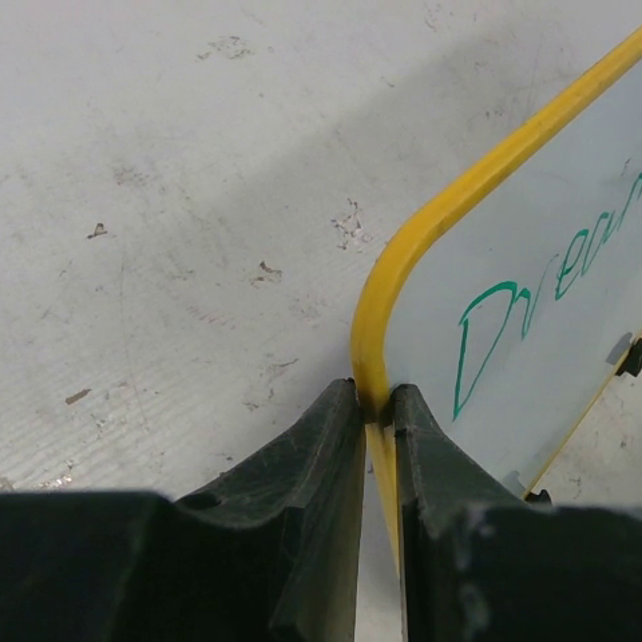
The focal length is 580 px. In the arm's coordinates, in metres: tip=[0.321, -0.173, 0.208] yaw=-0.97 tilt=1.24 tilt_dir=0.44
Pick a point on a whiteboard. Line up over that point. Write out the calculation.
Whiteboard: pixel (523, 277)
Where the gripper would land: (233, 458)
Offset right in the picture: about 0.047 m
Offset up in the picture: about 0.040 m
Picture right, in the arm's axes = (cos(yaw), sin(yaw)) = (cos(-0.97), sin(-0.97)) = (0.565, -0.825)
Picture up, in the arm's axes = (-sin(yaw), cos(yaw)) = (0.825, 0.565)
Move = offset right * picture right + offset up * picture up = 0.047 * (0.565, -0.825) + 0.040 * (0.825, 0.565) = (0.060, -0.016) m
New position = tip + move = (0.321, -0.173) + (0.060, -0.016) = (0.381, -0.189) m
Length of the move = sqrt(0.060^2 + (-0.016)^2) = 0.062 m
Lined up already (within 0.02 m)? 0.062 >= 0.02, so no
